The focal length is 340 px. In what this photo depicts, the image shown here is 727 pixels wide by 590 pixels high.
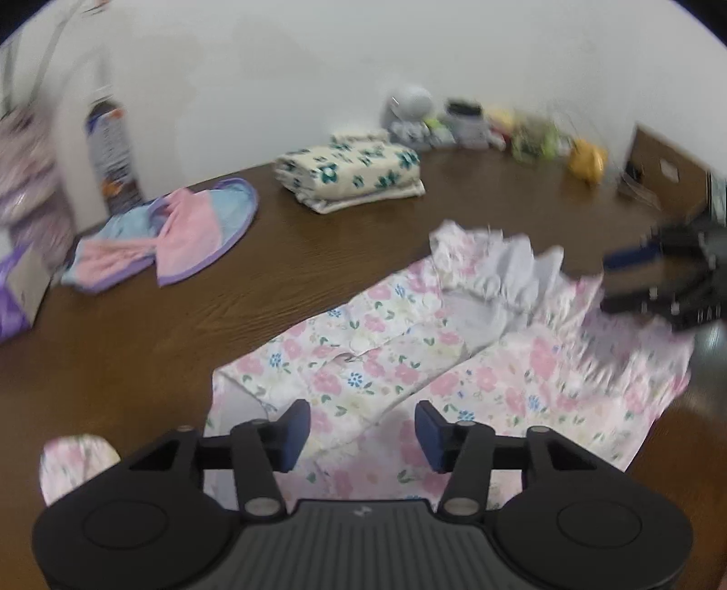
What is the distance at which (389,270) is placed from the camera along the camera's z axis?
30.0 centimetres

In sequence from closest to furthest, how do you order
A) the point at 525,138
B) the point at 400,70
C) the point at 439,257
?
the point at 439,257 → the point at 400,70 → the point at 525,138

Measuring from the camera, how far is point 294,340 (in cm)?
23.5

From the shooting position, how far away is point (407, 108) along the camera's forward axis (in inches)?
20.57

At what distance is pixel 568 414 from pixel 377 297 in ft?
0.547

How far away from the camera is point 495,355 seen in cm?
21.3

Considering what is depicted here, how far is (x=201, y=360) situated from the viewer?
22.2 centimetres

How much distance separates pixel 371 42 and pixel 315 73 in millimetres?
127

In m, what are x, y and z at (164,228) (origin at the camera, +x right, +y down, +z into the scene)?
(-0.212, -0.106, 0.304)

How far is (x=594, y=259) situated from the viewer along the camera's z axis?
0.344 metres

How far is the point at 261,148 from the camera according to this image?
50.8cm

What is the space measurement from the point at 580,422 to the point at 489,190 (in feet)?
1.263

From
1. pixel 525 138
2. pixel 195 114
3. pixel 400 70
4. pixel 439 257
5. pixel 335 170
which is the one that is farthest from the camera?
pixel 525 138

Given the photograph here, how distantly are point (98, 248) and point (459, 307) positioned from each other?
1.226 ft

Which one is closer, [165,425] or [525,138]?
[165,425]

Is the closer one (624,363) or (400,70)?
(624,363)

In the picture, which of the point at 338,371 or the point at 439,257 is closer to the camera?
the point at 338,371

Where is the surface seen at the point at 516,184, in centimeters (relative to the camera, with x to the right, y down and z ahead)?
(25.8, -24.2, 49.0)

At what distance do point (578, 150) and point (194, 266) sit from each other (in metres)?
0.773

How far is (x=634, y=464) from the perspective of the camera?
16.7 centimetres

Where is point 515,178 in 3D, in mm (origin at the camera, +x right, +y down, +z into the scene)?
(272, -267, 515)

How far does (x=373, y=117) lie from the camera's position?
0.569m

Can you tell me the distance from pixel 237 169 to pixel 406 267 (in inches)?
15.56
